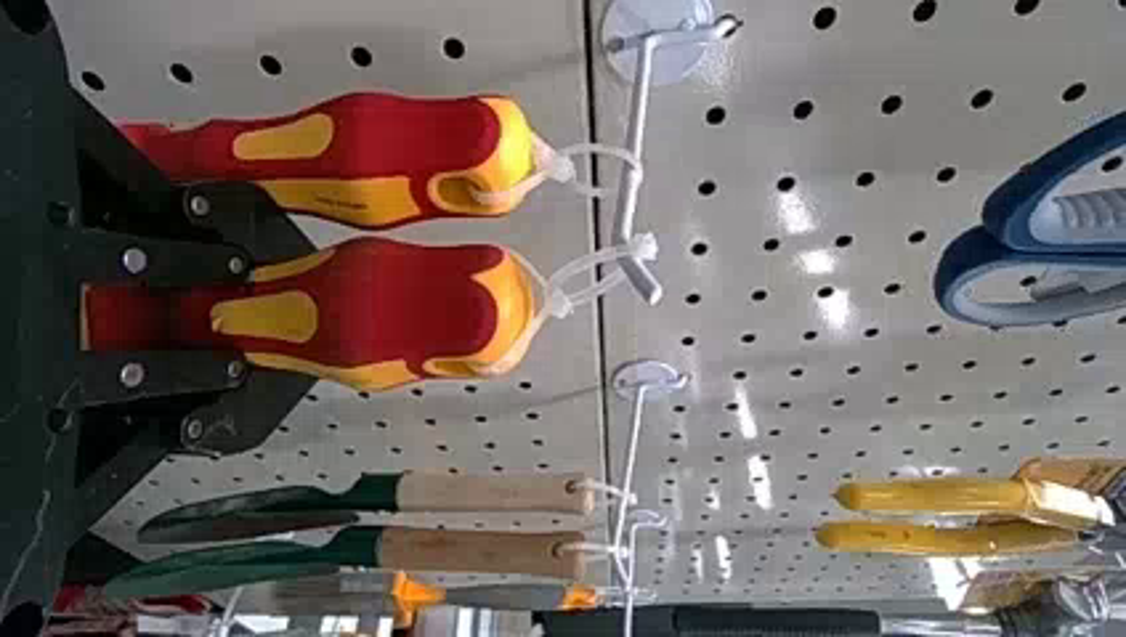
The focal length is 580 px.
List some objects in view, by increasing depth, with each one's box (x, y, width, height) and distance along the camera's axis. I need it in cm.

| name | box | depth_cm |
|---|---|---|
| orange gray handled tool | [120, 93, 416, 135] | 12.0 |
| yellow handled tool | [837, 478, 278, 53] | 21.6 |
| green trowel wooden handle | [374, 528, 210, 53] | 24.1 |
| yellow handled tool | [815, 520, 266, 37] | 24.3 |
| green trowel wooden handle | [319, 472, 276, 43] | 25.9 |
| metal pegboard hook | [611, 361, 77, 276] | 29.8 |
| orange gray handled tool | [239, 571, 361, 58] | 40.4 |

